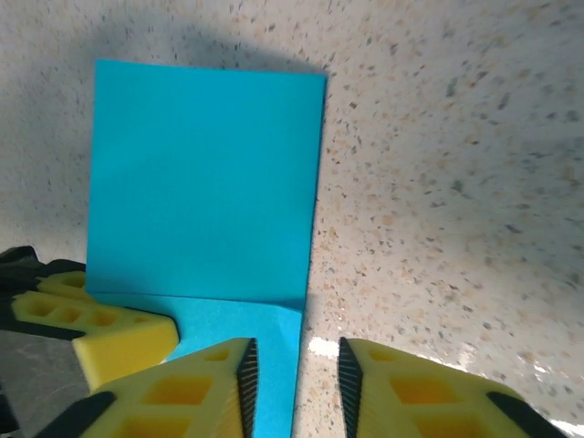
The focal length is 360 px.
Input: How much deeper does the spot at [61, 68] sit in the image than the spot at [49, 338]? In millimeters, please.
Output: 135
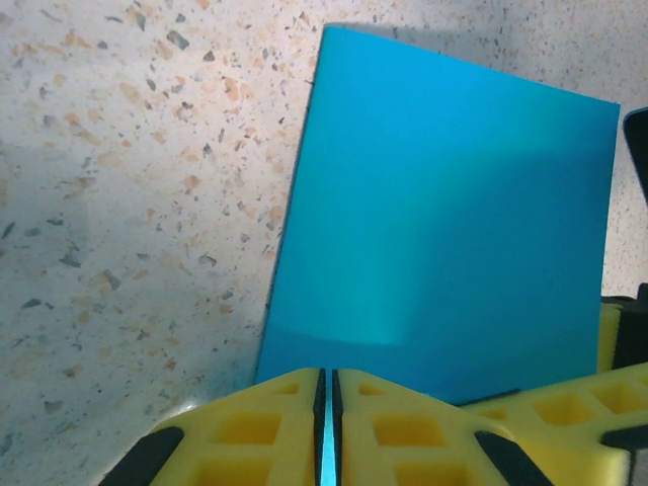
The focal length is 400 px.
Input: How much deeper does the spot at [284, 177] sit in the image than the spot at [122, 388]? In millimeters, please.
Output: 23
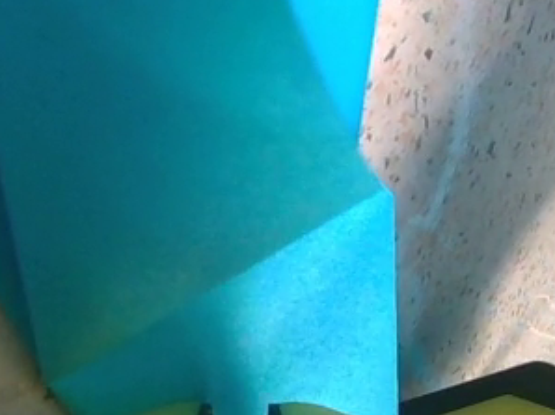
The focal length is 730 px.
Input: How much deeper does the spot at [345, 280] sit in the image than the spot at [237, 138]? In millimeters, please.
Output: 20
